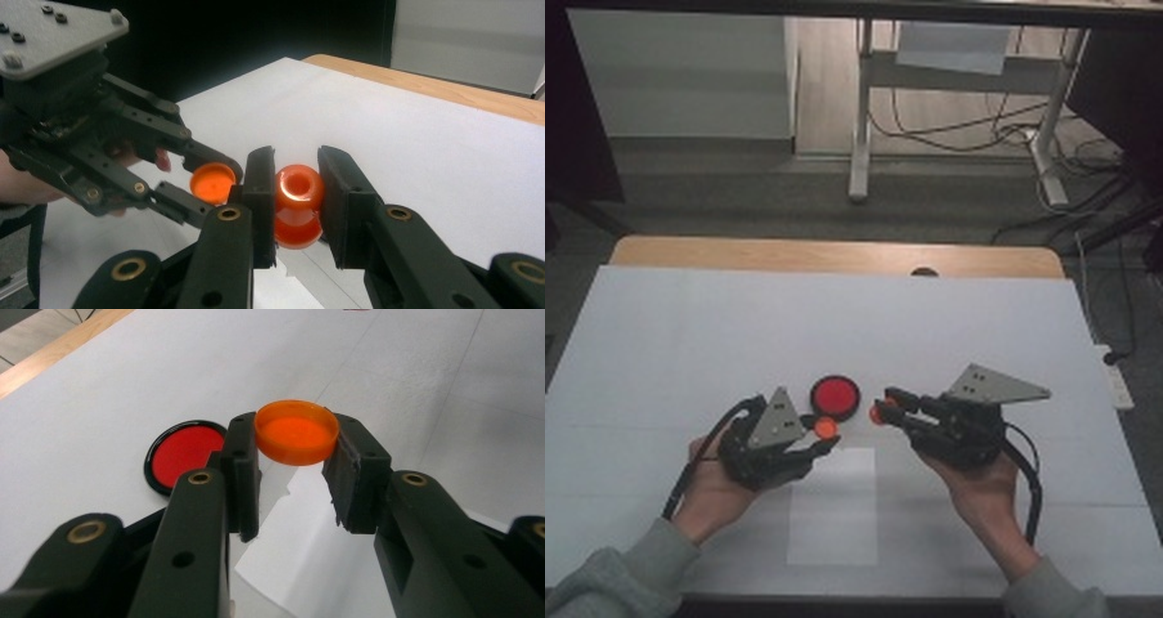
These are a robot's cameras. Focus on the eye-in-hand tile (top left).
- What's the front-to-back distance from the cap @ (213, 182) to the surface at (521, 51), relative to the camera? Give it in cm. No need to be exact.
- about 111 cm
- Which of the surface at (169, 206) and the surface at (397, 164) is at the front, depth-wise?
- the surface at (169, 206)
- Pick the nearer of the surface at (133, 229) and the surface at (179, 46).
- the surface at (133, 229)
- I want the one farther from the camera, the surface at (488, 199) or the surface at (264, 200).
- the surface at (488, 199)
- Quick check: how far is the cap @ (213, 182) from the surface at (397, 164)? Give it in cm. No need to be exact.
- about 21 cm
